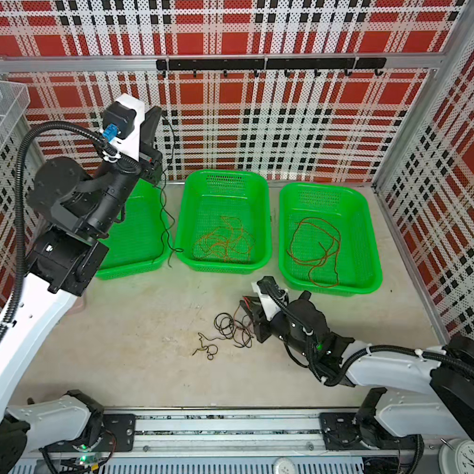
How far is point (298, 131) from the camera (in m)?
1.128
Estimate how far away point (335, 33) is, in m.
0.873
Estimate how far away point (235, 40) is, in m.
0.886
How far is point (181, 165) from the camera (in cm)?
124.6
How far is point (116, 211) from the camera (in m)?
0.474
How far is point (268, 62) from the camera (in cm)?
89.3
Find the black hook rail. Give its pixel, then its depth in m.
(195, 66), 0.897 m
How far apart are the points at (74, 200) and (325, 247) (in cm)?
85.3
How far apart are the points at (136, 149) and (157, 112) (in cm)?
9.4
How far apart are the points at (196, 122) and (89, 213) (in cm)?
74.6
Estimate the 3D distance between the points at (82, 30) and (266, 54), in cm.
46.9
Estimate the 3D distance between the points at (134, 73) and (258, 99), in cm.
36.4
